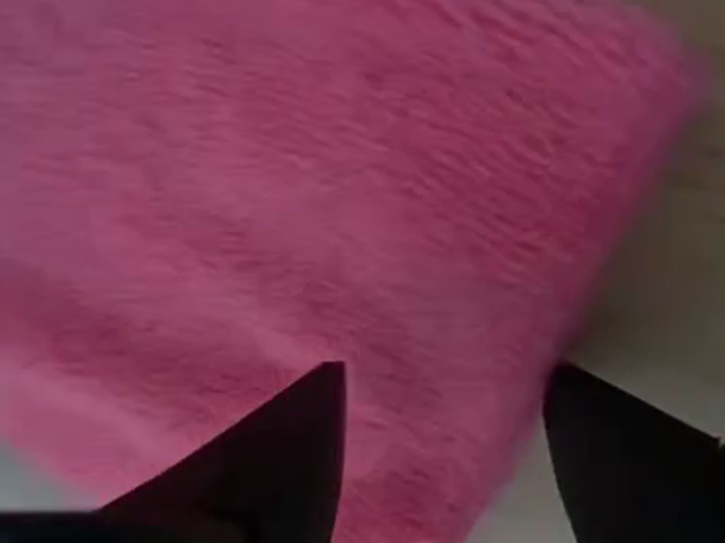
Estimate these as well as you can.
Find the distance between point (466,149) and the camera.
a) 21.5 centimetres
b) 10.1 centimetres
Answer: b)
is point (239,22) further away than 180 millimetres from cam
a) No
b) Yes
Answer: a)
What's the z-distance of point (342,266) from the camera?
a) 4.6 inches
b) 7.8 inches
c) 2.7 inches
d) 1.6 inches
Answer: a)
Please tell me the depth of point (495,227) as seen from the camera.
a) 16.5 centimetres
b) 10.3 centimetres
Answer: b)
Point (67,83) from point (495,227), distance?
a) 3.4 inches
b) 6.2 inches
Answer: a)
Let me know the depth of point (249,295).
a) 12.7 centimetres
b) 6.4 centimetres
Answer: a)
